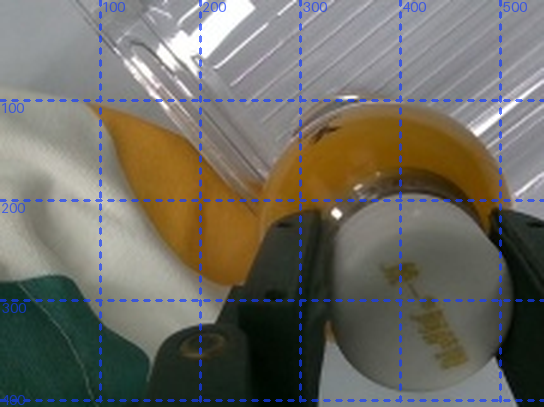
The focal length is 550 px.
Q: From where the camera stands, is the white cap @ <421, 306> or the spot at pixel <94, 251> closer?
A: the white cap @ <421, 306>
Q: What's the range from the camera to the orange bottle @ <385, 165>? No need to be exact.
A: 0.11 metres
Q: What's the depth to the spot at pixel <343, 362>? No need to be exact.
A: 0.27 metres
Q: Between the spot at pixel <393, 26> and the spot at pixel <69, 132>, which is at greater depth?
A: the spot at pixel <393, 26>
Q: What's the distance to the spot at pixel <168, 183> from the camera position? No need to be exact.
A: 0.19 metres
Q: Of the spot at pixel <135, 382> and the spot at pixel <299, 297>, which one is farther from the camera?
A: the spot at pixel <135, 382>
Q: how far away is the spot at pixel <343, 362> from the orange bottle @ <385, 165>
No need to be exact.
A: 0.18 metres
